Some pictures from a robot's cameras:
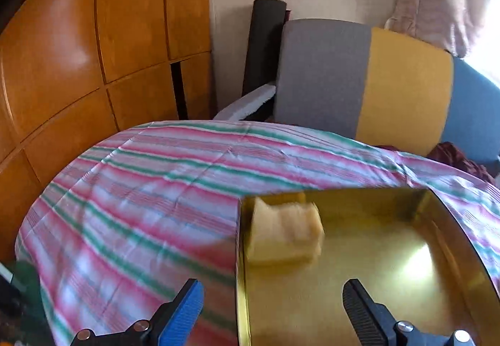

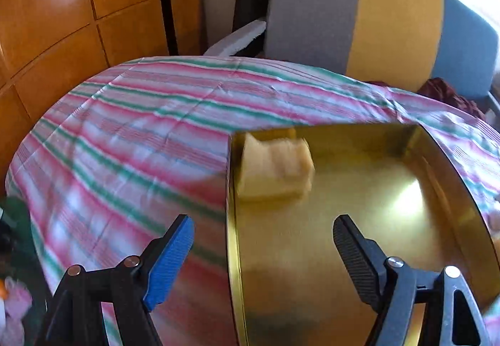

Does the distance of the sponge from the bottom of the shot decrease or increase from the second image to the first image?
decrease
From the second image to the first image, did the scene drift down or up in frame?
down
